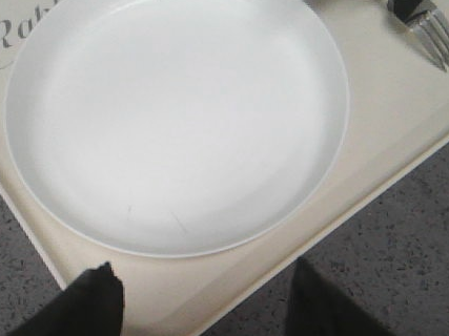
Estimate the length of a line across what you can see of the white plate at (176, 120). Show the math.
Actual size ≈ 18.4 cm
Edge pixels: (6, 108), (347, 108)
Size in the image = 347 - 6 = 341 px
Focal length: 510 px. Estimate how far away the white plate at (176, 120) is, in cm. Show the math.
Depth = focal length · actual size / size in the image = 510 · 18.4 / 341 = 27.5 cm
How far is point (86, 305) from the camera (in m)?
0.100
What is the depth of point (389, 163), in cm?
27.7
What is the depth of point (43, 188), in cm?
26.7
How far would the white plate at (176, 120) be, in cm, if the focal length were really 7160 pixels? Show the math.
Depth = focal length · actual size / size in the image = 7160 · 18.4 / 341 = 386.3 cm
